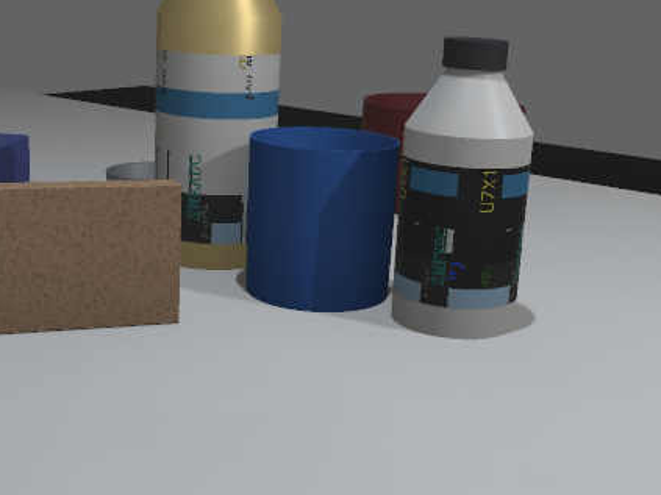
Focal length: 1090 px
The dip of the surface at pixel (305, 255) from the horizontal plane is 89 deg.
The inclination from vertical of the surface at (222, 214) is 0 deg.
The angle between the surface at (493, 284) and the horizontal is 90 deg.
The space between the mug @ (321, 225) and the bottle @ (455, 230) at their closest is 0.3 in.
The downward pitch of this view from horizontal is 15 deg.
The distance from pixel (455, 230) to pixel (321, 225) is 2.7 in.
